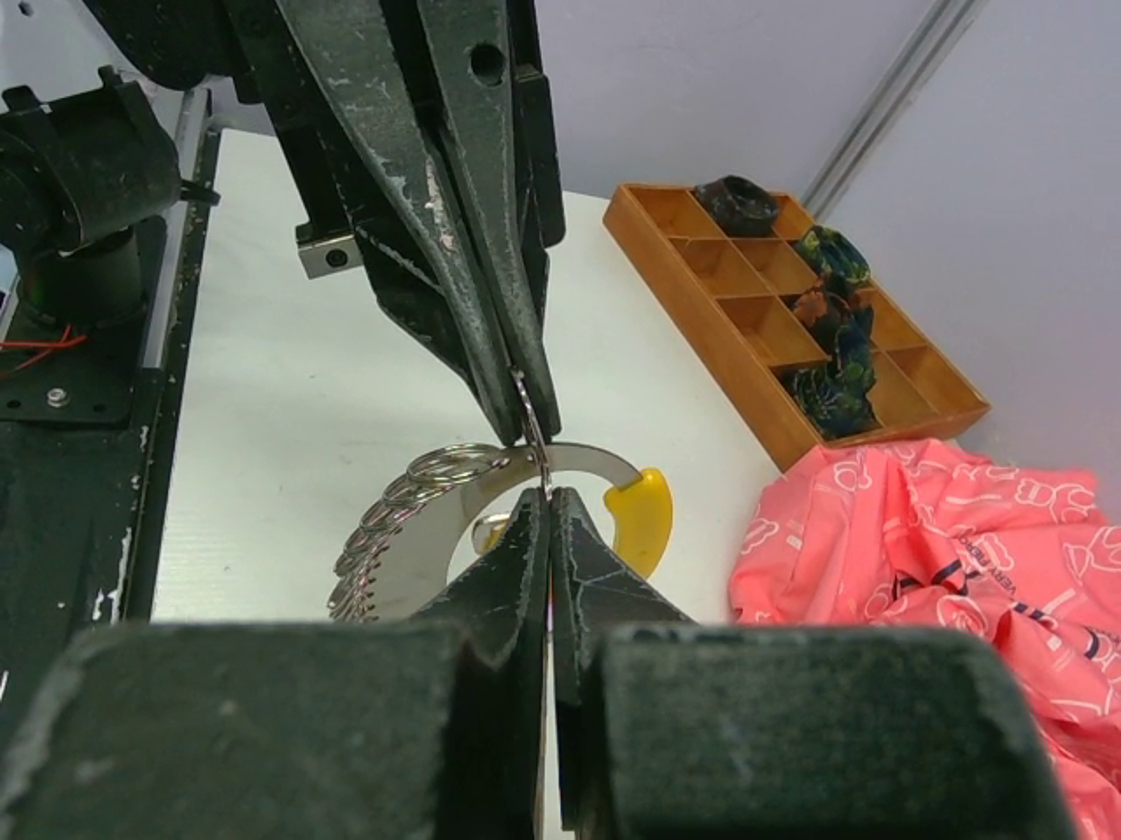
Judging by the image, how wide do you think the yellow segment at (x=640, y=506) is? 1.5cm
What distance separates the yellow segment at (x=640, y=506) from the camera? 17.8cm
